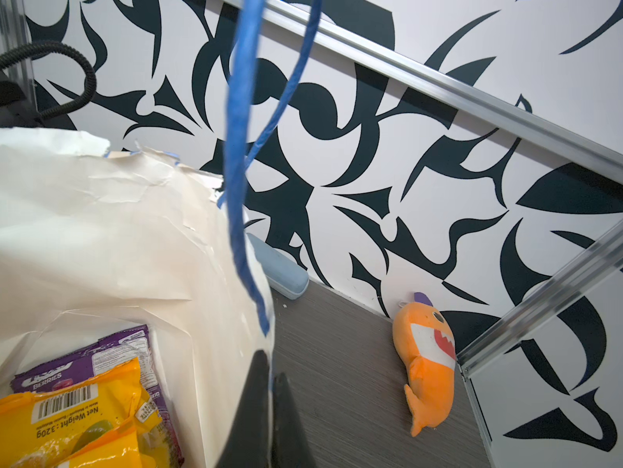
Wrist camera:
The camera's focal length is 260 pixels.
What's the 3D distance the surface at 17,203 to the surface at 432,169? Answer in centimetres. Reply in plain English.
The surface at 17,203 and the surface at 432,169 sit about 54.6 centimetres from each other.

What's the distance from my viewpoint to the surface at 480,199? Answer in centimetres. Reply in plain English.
The camera is separated from the surface at 480,199 by 51.4 centimetres.

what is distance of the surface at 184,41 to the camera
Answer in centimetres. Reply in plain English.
Seen from the camera, the surface at 184,41 lies at a depth of 47.6 centimetres.

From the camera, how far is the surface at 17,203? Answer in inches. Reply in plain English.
In this image, the depth of the surface at 17,203 is roughly 5.4 inches.

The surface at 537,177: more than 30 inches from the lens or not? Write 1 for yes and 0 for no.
0

